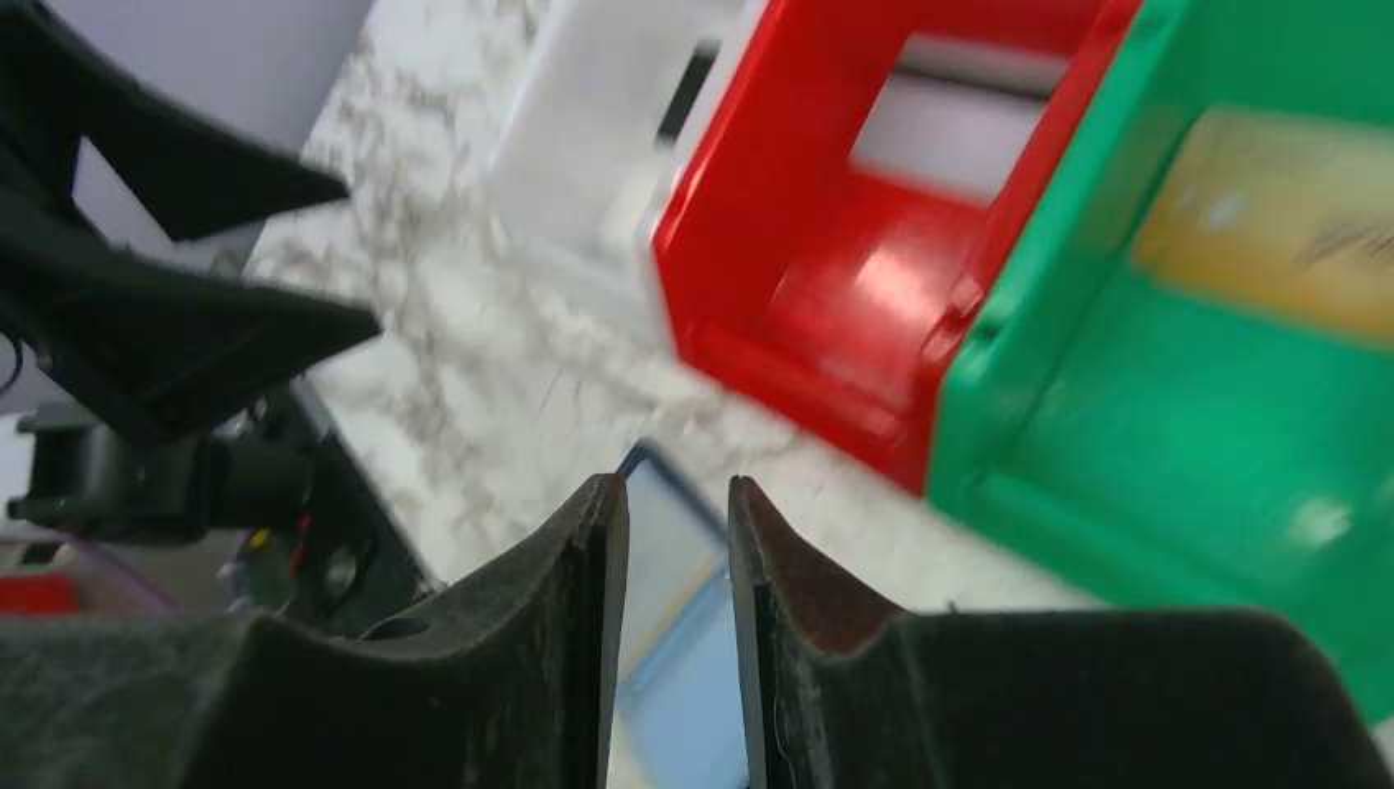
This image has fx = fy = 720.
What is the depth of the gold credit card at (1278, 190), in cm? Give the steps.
Actual size: about 6.4 cm
Opposite edges: (1261, 313), (1289, 116)
Size in the image = sqrt((1289 - 1261)^2 + (313 - 116)^2) = 199 px
Distance = focal length * actual size / size in the image = 720 * 6.4 / 199 = 23.2 cm
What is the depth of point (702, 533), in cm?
31.6
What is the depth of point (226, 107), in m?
0.59
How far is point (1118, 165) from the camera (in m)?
0.20
